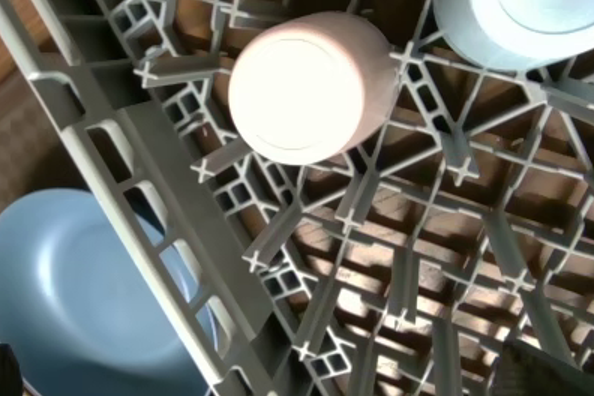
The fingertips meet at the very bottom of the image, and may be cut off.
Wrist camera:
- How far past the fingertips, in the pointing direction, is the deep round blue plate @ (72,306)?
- Something like 26.9 cm.
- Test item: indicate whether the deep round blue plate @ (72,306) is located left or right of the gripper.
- Left.
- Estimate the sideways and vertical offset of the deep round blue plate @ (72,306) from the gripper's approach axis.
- Shift 15.0 cm to the left and 18.1 cm down.
